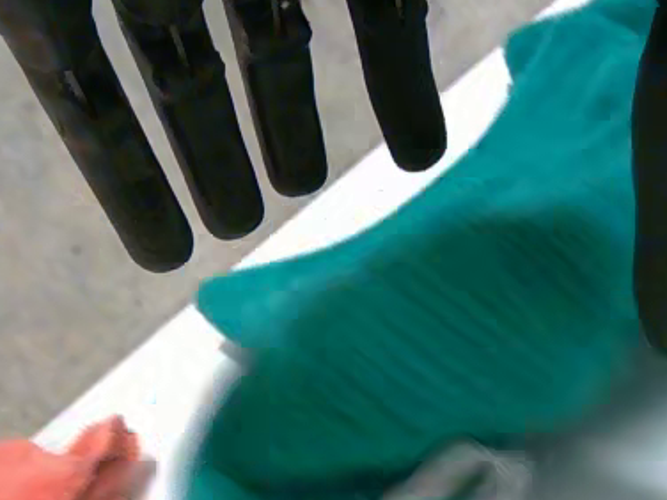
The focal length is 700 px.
From where this photo was taken, how far away is pixel (178,435)? Give it in mm. Number only. Answer: 378
Say which is nearer to the lens: pixel (11,188) or pixel (125,442). Answer: pixel (125,442)
For this image, is the camera closer to pixel (156,367) or not, when compared with pixel (87,461)? Answer: No
the depth at pixel (15,112)? Give it in mm. Number only. Answer: 605
